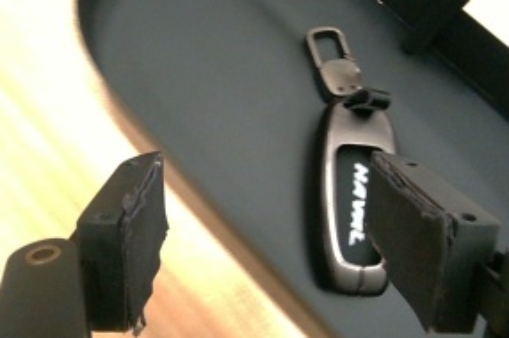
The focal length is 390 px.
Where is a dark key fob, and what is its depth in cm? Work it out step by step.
Position in the image: (356, 130)
Endpoints: (350, 294), (360, 113)
Size in the image = sqrt((360 - 350)^2 + (294 - 113)^2) = 181 px
True size ≈ 8.1 cm
Depth = focal length * true size / size in the image = 390 * 8.1 / 181 = 17.5 cm
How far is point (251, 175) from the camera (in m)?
0.189
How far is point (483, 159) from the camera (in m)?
0.198
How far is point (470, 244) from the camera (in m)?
0.068
